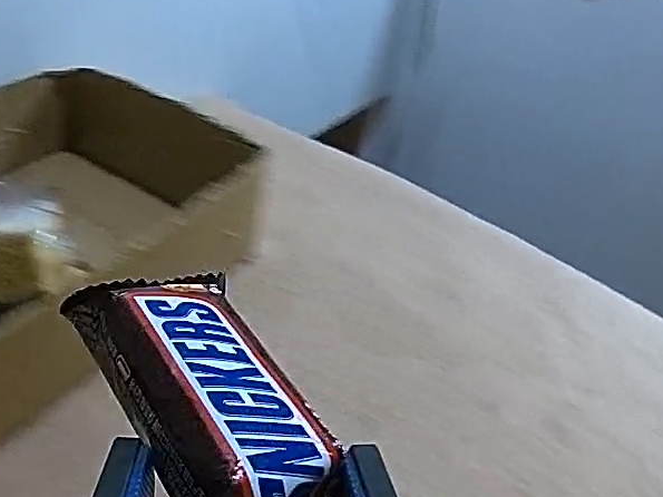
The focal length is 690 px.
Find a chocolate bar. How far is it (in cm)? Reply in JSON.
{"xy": [247, 466], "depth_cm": 10.6}
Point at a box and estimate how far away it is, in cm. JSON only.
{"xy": [155, 184], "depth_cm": 40.1}
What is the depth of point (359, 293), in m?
0.359
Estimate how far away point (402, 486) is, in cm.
26.9
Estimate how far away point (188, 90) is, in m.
0.553
